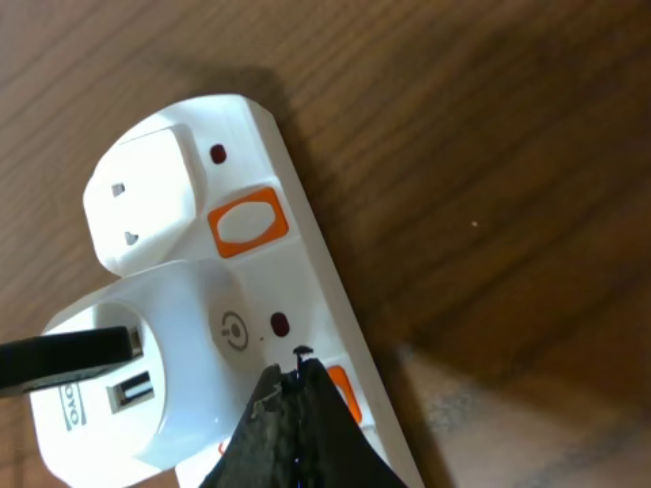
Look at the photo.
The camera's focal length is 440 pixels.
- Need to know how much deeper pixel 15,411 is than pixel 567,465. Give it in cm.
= 9.3
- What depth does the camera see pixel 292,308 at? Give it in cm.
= 12.1
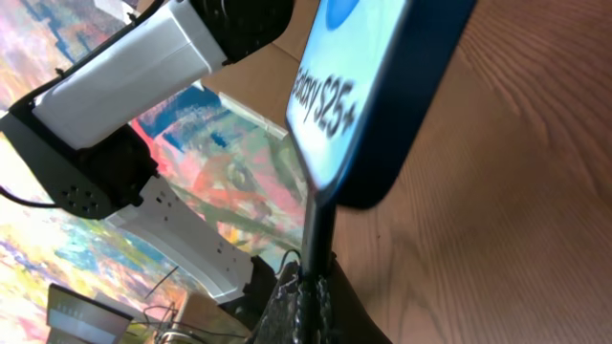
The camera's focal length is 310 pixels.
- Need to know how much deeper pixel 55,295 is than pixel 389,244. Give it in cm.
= 87.1
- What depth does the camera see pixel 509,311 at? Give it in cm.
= 27.5
